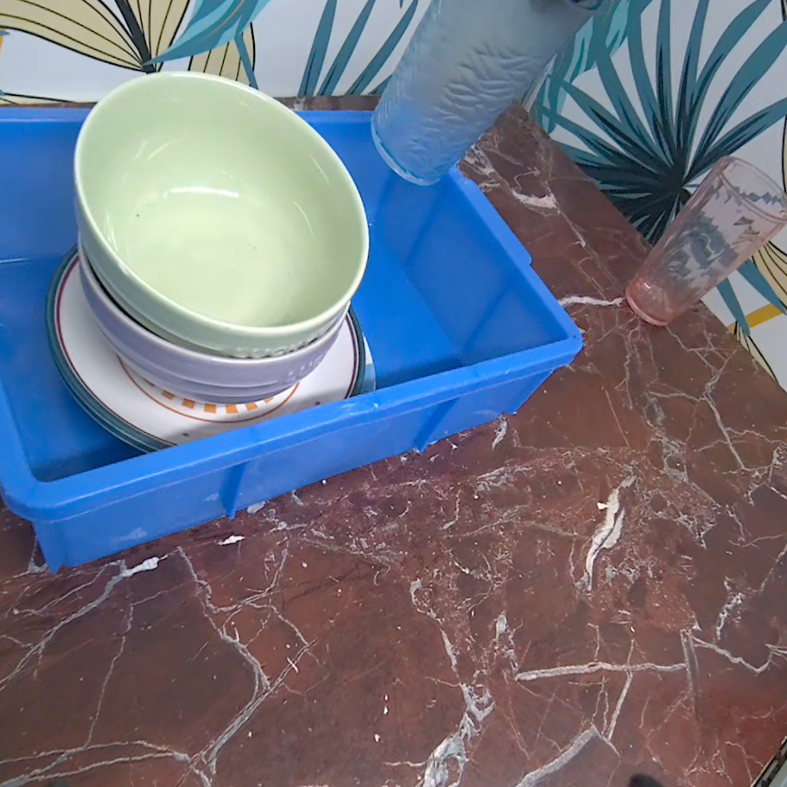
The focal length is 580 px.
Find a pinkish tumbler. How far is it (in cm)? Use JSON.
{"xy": [739, 210], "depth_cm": 52.4}
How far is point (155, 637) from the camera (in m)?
0.318
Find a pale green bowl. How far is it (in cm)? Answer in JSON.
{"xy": [220, 203], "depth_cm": 36.5}
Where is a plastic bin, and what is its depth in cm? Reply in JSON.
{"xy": [467, 329], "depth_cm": 48.0}
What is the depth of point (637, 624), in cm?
42.6
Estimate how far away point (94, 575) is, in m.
0.324
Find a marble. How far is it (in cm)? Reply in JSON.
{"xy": [346, 703], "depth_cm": 33.2}
